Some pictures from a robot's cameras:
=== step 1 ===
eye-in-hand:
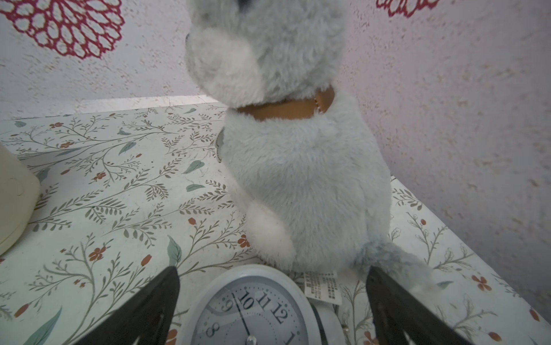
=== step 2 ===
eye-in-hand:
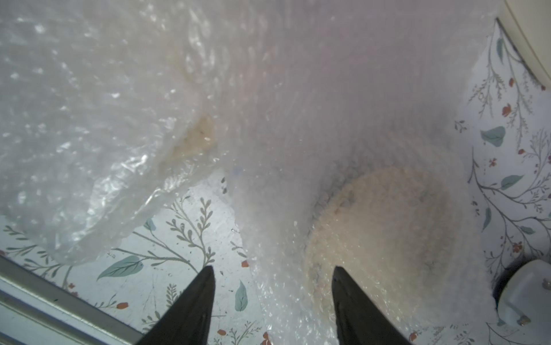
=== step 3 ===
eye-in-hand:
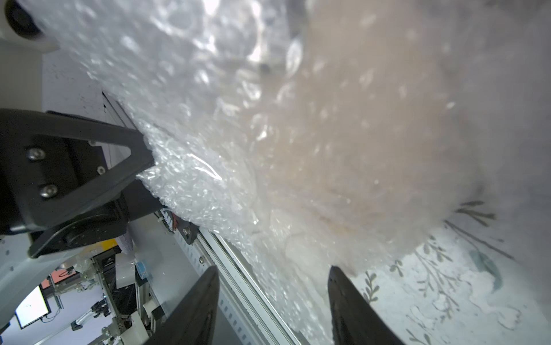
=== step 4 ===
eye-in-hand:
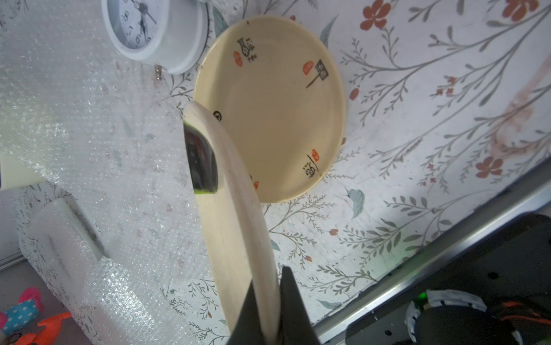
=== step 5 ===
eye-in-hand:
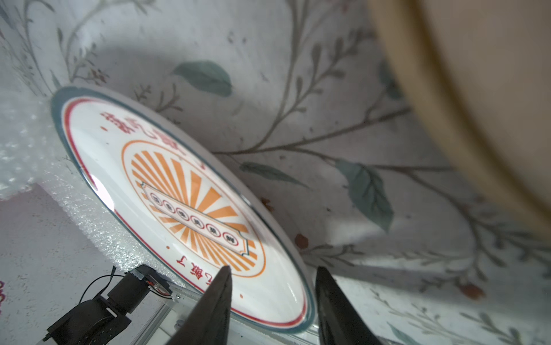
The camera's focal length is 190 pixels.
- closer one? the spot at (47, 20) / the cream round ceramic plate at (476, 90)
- The cream round ceramic plate at (476, 90)
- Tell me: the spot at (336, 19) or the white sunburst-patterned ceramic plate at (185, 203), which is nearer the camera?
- The spot at (336, 19)
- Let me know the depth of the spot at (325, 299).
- ~0.08 m
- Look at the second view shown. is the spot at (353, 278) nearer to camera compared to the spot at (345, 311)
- Nope
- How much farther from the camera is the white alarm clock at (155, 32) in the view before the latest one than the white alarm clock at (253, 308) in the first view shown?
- 0.03 m
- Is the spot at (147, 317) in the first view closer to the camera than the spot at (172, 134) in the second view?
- Yep
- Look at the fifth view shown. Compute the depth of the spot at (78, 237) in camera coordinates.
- ~0.60 m
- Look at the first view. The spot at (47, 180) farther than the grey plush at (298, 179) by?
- ~0.11 m
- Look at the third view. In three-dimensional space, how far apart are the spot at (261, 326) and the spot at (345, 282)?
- ~0.23 m
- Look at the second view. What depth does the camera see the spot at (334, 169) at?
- ~0.17 m
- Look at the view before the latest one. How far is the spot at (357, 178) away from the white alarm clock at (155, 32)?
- ~0.21 m
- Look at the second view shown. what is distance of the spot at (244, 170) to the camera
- ~0.16 m
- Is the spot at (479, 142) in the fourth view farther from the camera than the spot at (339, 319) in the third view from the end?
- Yep
